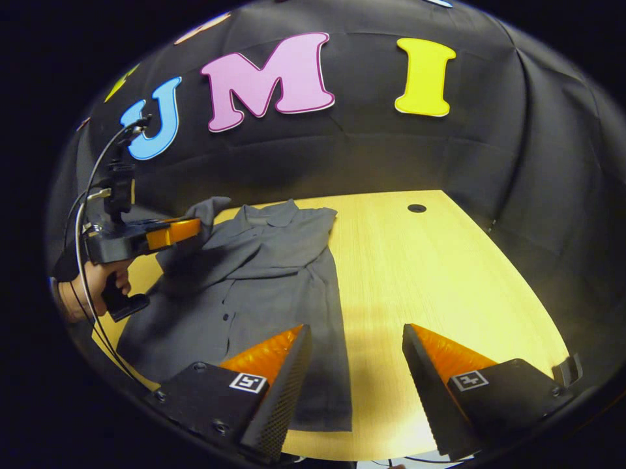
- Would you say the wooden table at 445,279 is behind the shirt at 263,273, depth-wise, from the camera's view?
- No.
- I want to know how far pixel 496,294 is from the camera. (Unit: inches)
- Pixel 496,294 lies at roughly 8.8 inches from the camera.
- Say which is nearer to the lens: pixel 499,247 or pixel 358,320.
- Between pixel 499,247 and pixel 358,320, the one that comes first in depth is pixel 358,320.
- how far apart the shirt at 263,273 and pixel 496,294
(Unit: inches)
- The Euclidean distance from the shirt at 263,273 to pixel 496,294 measures 16.2 inches.
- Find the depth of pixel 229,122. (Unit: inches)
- Pixel 229,122 sits 18.7 inches from the camera.
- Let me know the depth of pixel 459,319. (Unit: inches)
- The distance between the lens and pixel 459,319 is 8.5 inches.
